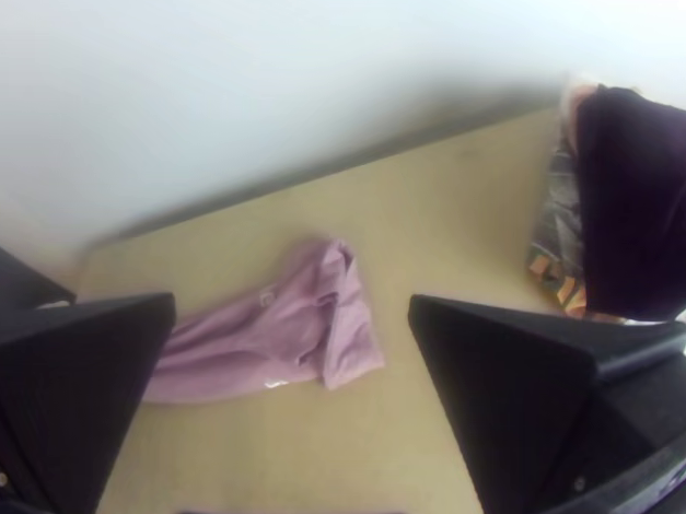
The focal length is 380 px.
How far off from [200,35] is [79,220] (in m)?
0.78

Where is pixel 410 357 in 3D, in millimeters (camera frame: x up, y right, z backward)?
(-110, 75, -399)

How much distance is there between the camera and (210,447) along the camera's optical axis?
1.422ft

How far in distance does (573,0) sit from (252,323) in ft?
2.29

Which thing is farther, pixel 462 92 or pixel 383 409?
pixel 462 92

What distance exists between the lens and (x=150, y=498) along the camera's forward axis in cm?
41.9

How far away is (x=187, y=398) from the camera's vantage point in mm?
483

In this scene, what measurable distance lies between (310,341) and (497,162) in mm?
333

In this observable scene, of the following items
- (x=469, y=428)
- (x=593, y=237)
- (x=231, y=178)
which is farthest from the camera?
(x=231, y=178)

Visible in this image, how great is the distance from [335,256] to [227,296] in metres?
0.19

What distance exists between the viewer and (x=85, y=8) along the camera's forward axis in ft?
1.30

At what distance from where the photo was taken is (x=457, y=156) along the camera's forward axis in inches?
19.41

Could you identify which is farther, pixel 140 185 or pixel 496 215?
pixel 140 185

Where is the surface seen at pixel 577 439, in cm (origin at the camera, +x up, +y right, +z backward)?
(-3.0, 3.7, -4.5)

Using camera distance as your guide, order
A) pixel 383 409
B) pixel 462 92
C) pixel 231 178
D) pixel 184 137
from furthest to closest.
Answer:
pixel 231 178 > pixel 184 137 > pixel 462 92 > pixel 383 409

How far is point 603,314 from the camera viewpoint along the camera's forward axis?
0.28 m

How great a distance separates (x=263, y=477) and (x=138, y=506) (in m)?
0.24

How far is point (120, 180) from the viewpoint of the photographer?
2.544 feet

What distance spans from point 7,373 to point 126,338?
3.6 cm

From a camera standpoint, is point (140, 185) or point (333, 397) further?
point (140, 185)

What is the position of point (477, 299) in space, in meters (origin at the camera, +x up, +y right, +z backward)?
(-0.049, 0.148, -0.395)

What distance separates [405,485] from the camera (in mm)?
329

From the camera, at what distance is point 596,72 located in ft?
1.68
